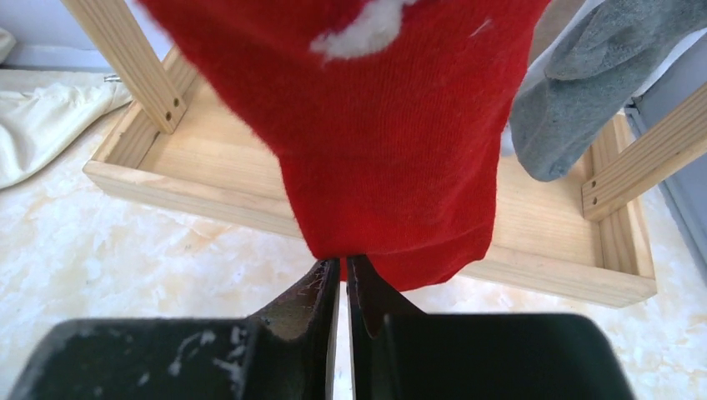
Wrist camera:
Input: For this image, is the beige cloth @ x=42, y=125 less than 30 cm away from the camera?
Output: Nope
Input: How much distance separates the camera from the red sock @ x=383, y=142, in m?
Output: 0.094 m
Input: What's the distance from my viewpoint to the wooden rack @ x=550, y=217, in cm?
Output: 41.0 cm
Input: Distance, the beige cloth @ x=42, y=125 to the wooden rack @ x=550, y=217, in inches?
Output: 24.6 in
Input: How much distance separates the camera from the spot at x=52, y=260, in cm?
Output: 37.5 cm
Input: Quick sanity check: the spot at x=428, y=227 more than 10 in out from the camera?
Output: Nope
